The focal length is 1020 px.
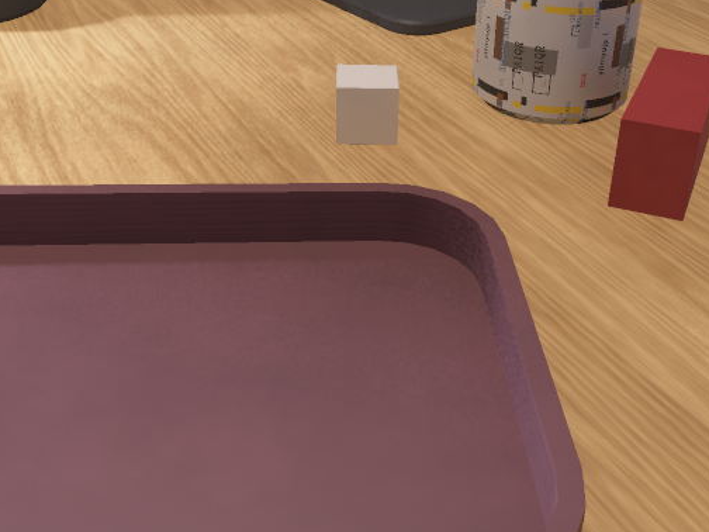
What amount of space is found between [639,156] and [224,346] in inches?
8.29

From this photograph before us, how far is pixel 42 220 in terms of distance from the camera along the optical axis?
431mm

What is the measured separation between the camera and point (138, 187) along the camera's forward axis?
0.429 metres

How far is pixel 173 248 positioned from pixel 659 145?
218mm

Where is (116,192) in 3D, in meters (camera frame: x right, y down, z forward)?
(-0.097, -0.030, 0.426)

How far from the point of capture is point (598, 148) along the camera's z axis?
0.532 m

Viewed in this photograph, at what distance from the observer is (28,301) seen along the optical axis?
0.401m

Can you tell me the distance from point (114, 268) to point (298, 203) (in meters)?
0.079

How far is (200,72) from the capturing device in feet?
2.011

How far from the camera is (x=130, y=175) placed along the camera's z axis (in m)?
0.499

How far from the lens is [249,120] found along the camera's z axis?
0.555 m

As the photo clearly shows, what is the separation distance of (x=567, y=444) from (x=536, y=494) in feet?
0.083

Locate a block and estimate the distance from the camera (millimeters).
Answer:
(367, 104), 519 millimeters

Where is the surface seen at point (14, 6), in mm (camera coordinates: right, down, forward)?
(-219, -168, 679)

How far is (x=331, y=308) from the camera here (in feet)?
1.305
